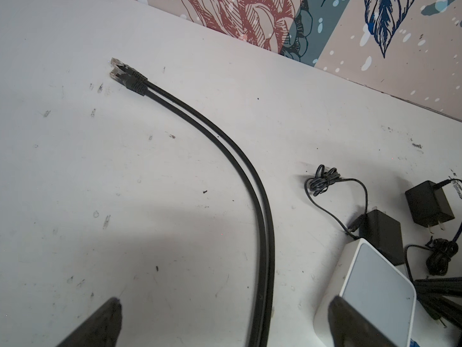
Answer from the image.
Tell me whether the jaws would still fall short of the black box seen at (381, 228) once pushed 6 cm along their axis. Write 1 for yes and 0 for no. 1
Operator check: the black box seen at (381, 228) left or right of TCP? right
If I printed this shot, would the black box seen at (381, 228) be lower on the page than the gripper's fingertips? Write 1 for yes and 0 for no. 0
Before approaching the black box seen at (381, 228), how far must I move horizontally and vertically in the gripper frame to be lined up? right by 17.7 cm; down by 6.1 cm
